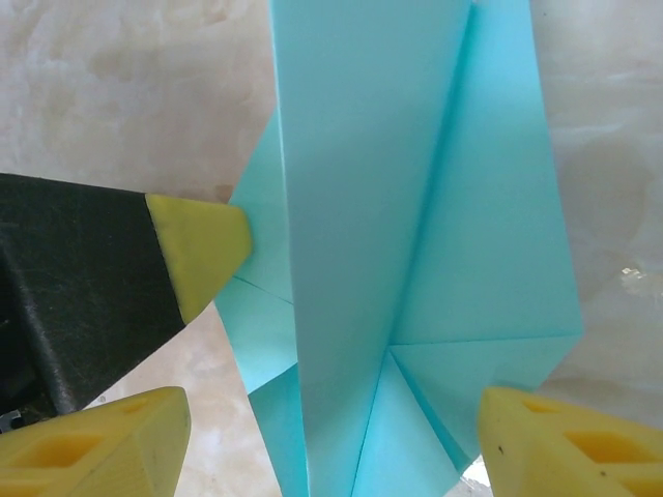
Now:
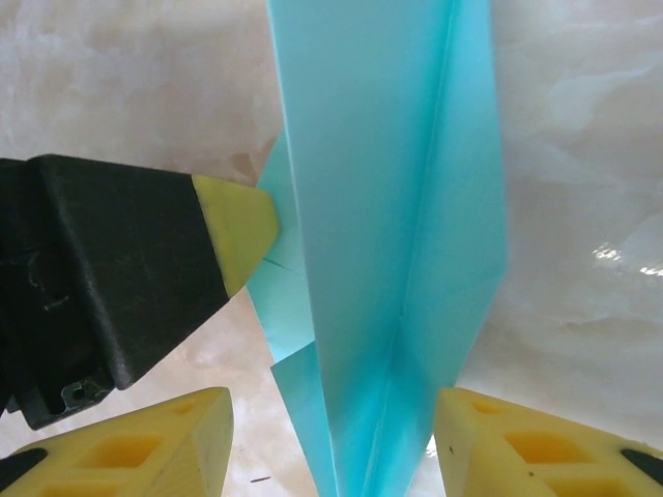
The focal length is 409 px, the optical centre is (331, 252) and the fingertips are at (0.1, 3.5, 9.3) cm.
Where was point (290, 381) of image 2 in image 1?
[267, 406]
